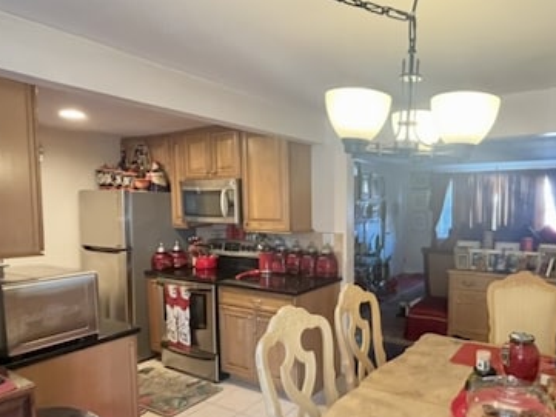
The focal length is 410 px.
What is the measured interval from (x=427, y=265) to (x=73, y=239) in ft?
11.8

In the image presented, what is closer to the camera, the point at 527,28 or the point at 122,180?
the point at 527,28

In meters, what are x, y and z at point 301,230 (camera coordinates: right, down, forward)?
(0.23, 0.20, 3.64)

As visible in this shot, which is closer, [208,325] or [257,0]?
[257,0]

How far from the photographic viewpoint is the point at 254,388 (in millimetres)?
3415

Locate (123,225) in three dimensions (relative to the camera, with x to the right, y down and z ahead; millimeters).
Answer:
(-1315, 175, 4049)

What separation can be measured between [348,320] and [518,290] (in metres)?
1.01

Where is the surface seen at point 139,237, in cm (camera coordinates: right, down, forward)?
(-120, 29, 408)

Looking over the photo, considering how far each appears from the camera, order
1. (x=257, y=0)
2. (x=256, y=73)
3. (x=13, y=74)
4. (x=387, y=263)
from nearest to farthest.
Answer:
(x=257, y=0) → (x=13, y=74) → (x=256, y=73) → (x=387, y=263)

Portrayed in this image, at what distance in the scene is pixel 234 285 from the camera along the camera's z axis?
3.42 meters

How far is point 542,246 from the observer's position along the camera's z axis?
12.6ft

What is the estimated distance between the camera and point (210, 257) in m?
4.02

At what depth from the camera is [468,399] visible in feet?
4.23

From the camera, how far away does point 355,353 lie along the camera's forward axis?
1.95 metres

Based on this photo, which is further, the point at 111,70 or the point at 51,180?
the point at 51,180

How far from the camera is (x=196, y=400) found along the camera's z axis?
3273 mm

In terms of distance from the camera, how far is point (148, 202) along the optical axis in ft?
13.7

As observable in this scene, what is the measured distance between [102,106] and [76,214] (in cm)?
150

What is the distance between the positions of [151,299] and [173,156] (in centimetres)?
138

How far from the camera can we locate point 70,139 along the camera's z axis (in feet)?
14.6

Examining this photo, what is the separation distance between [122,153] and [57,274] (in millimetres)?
2916

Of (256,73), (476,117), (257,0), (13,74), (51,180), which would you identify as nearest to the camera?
(476,117)

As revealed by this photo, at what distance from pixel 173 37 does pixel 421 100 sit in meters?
1.77
